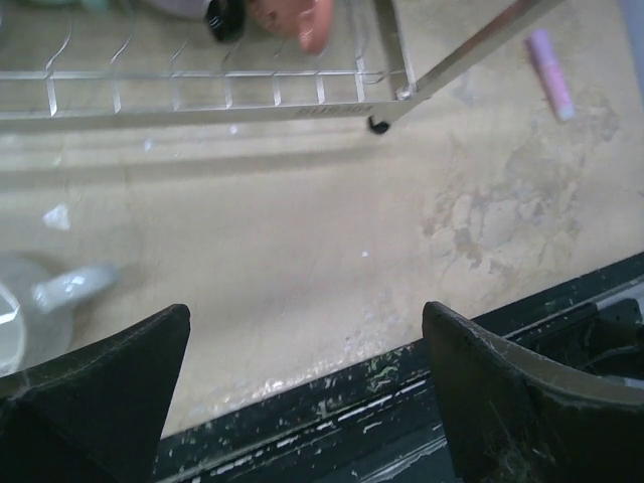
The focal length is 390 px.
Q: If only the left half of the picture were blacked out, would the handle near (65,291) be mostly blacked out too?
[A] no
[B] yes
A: [B]
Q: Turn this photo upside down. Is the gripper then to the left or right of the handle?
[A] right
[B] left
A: [B]
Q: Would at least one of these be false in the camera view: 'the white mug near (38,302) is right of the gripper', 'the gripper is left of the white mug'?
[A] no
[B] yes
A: [B]
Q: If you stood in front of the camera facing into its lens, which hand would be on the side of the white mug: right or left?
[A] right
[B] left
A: [A]
